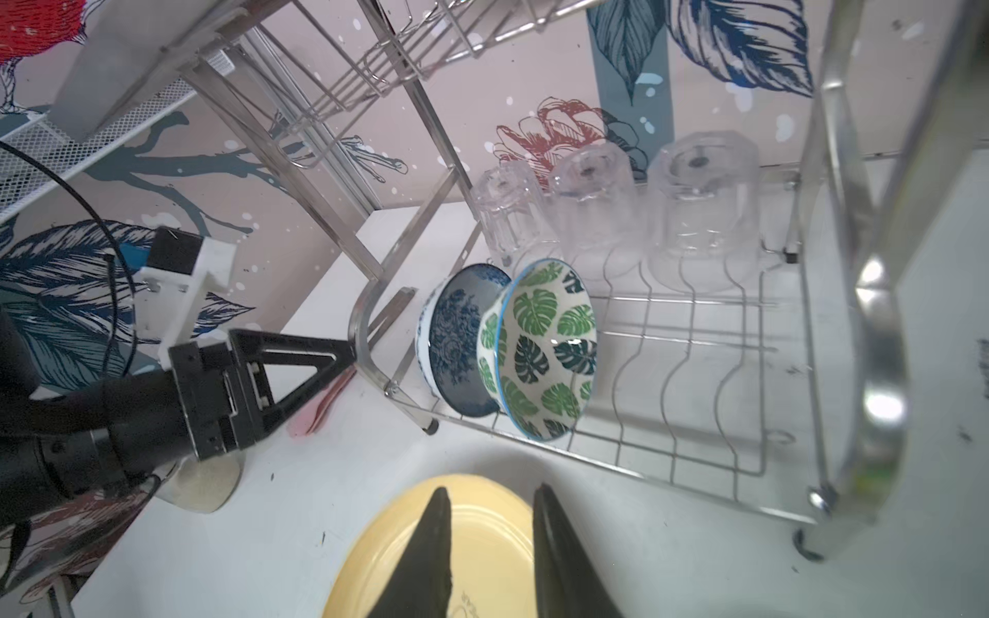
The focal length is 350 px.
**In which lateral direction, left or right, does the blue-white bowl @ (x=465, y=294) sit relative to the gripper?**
left

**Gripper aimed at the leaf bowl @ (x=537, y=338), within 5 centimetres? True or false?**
false

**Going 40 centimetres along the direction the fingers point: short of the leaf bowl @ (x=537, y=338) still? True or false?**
false

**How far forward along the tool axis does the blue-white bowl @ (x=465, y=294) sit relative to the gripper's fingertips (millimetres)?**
approx. 221 millimetres

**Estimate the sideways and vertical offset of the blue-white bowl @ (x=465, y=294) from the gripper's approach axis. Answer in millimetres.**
left by 21 millimetres, down by 46 millimetres

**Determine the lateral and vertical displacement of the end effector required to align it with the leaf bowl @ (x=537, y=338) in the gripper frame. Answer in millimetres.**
right by 42 millimetres, down by 75 millimetres

